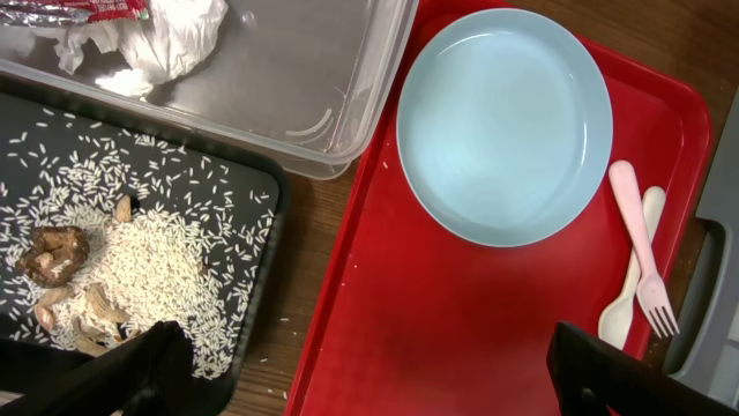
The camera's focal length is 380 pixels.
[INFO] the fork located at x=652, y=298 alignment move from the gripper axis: 0.25 m right, 0.15 m down.
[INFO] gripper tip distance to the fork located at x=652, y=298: 0.35 m.
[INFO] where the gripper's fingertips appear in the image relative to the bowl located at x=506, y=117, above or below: Below.
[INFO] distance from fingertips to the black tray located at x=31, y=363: 0.29 m.
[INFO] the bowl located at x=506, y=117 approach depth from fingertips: 0.24 m.
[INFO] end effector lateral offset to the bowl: 0.11 m right.
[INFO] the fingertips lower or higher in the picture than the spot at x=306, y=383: Higher.
